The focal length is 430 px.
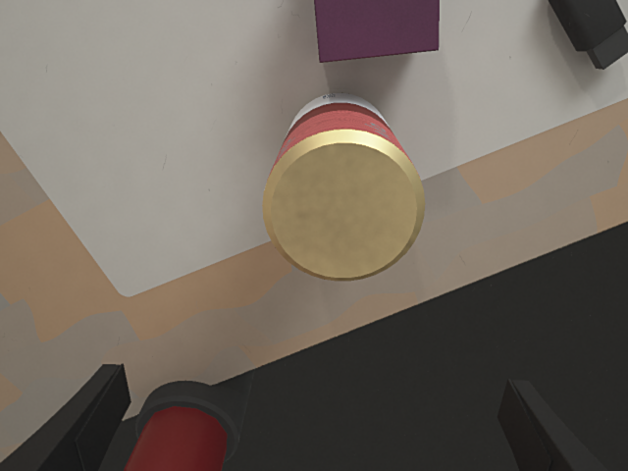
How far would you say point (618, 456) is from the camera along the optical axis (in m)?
1.318

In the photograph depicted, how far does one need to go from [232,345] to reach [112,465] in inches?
54.15

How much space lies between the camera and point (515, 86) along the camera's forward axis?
0.265m

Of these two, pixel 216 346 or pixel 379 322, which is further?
pixel 379 322

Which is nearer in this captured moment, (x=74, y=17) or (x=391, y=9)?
(x=391, y=9)

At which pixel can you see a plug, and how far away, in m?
(594, 28), 0.236 m

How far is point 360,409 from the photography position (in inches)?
50.11

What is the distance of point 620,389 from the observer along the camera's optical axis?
1.208 metres

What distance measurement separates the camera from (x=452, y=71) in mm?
263

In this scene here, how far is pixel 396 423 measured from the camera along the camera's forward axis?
4.235ft

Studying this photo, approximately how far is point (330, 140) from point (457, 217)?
17.1cm

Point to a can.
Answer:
[342, 192]

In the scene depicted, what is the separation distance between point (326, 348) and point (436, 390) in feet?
1.122

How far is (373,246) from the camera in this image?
0.178m

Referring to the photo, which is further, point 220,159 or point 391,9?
point 220,159

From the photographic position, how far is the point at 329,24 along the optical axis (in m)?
0.203

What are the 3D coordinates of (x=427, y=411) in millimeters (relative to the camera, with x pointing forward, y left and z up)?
(1267, -331, -514)

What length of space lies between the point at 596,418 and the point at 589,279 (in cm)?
48.3

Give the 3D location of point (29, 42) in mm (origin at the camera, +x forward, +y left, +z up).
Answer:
(264, 173, 117)
